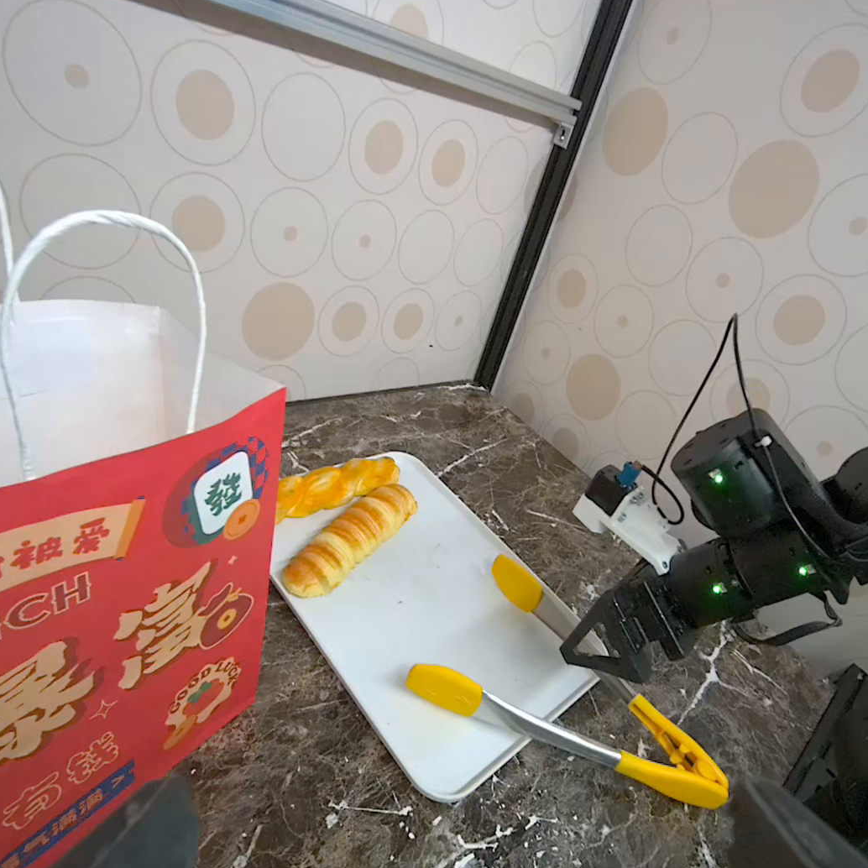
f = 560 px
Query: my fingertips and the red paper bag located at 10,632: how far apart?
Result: Roughly 232 millimetres
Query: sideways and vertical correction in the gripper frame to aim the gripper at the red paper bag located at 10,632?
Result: Left 187 millimetres; down 68 millimetres
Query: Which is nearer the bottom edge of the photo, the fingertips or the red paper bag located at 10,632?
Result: The fingertips
